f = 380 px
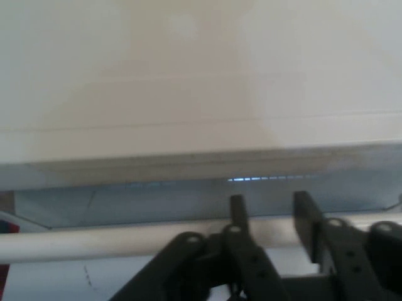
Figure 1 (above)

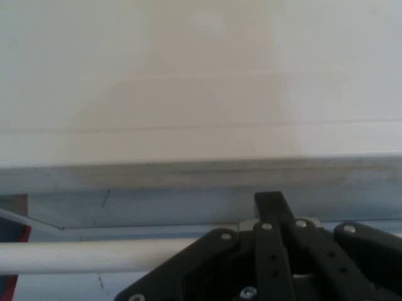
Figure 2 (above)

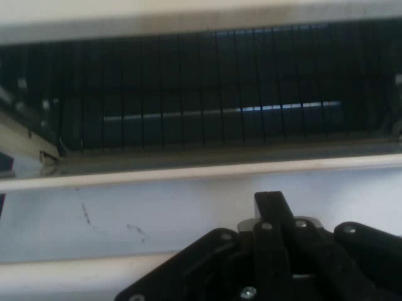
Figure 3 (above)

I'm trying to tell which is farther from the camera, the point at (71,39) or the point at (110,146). The point at (110,146)
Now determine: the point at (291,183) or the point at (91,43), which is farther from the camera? The point at (291,183)
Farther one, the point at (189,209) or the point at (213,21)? The point at (189,209)
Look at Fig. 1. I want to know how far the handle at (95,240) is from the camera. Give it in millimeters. Approximately 226 millimeters
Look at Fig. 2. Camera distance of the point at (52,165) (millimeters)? Approximately 210 millimeters
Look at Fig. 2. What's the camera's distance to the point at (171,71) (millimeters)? Approximately 223 millimeters
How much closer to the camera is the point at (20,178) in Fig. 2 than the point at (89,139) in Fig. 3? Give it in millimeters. 220 millimeters
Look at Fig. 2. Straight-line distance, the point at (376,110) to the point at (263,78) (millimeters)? Approximately 65 millimeters
